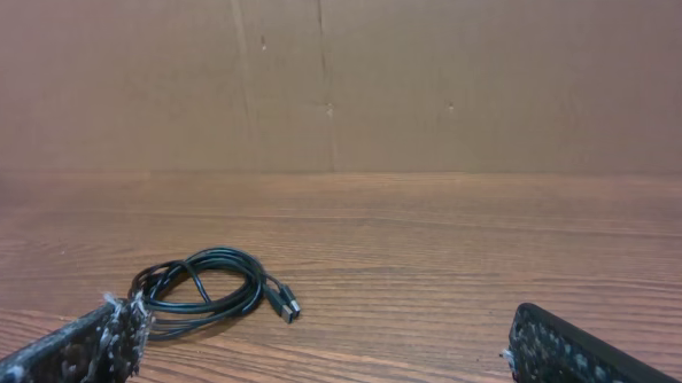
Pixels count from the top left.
(1) Distance of the point at (558,302) from the lens?
Options: 13.6 inches | 25.8 inches | 49.1 inches
Solution: 13.6 inches
(2) Report the depth value at the point at (543,288).
Options: 14.2 inches | 66.6 inches | 23.8 inches | 39.8 inches
Solution: 14.2 inches
(3) how far past the point at (359,365) is the point at (224,1), depth-wise
Options: 10.7 inches | 15.5 inches | 7.4 inches | 5.1 inches
Solution: 10.7 inches
(4) Tell me the distance between the camera and the point at (201,92).
Options: 25.7 inches | 12.6 inches | 52.0 inches
Solution: 25.7 inches
